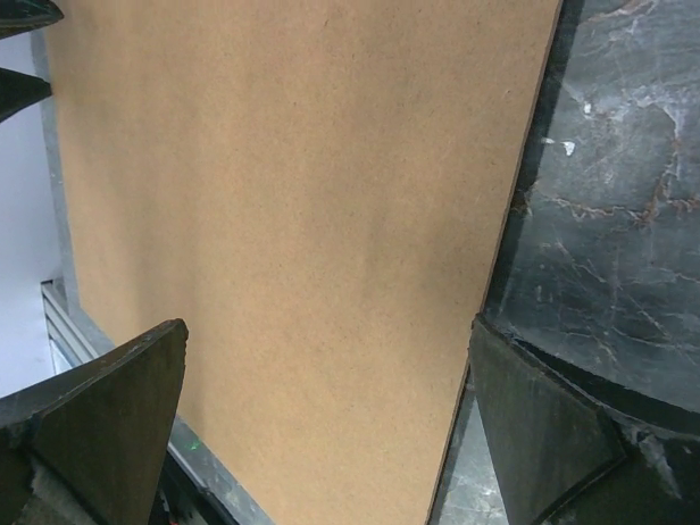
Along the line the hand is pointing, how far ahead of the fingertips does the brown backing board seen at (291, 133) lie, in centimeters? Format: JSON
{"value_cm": 9}
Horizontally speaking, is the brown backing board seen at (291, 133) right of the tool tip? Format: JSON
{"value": false}
